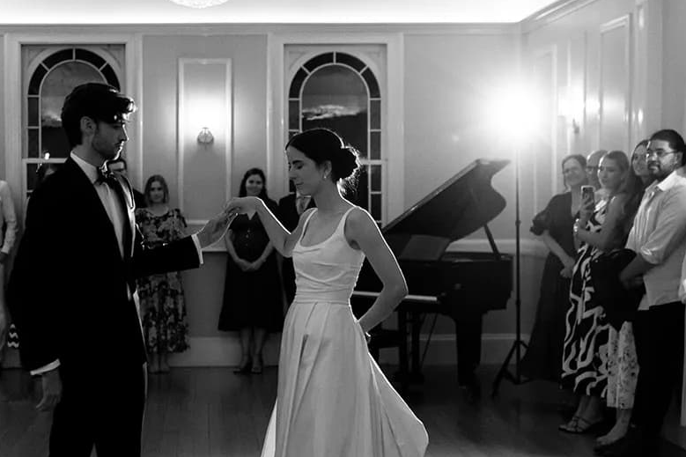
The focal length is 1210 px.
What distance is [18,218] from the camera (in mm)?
10167

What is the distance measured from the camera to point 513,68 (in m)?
10.7

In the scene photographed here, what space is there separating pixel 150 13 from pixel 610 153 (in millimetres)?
4859

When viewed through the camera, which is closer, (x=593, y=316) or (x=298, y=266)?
(x=298, y=266)

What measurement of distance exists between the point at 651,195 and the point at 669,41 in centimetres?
135

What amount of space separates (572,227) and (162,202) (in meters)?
3.35

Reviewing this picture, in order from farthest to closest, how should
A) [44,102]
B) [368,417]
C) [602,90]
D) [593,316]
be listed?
[44,102] → [602,90] → [593,316] → [368,417]

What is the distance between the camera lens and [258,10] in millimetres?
10551

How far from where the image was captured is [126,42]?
34.0 feet

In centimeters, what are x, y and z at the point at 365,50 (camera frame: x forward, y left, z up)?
(1067, -20, 157)

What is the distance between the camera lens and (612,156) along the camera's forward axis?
707 cm

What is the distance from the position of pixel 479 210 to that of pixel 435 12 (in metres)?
3.15

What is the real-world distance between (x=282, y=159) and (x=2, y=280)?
102 inches

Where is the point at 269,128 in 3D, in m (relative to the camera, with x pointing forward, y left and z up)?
(10.45, 0.64, 0.87)

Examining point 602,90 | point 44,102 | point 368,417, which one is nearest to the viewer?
point 368,417

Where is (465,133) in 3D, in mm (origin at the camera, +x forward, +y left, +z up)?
(10724, -1068, 836)

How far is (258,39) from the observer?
10468 millimetres

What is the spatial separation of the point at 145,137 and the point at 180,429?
370cm

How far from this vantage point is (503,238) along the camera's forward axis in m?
10.6

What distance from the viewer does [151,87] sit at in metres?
10.4

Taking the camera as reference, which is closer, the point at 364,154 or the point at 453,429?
the point at 453,429

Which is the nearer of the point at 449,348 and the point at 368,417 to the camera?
the point at 368,417

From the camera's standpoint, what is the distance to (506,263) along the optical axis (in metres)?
8.71
